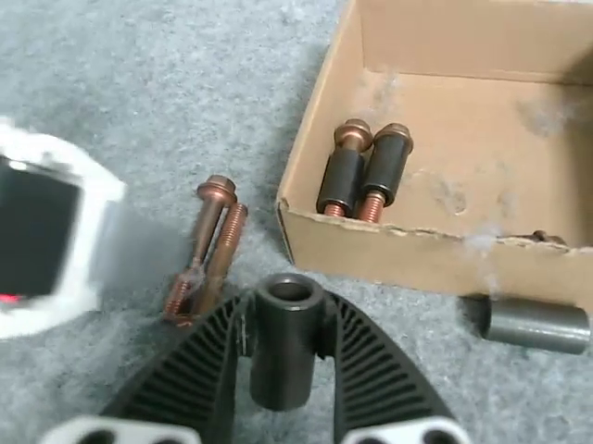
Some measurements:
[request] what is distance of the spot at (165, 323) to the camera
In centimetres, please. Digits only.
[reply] 18.5
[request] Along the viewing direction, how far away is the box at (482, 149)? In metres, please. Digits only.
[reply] 0.234
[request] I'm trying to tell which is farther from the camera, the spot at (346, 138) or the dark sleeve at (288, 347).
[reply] spot at (346, 138)
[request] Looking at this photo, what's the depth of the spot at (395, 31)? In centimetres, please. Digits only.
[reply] 25.8
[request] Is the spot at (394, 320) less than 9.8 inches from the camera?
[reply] yes
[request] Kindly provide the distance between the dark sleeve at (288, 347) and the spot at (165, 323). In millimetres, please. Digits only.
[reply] 92
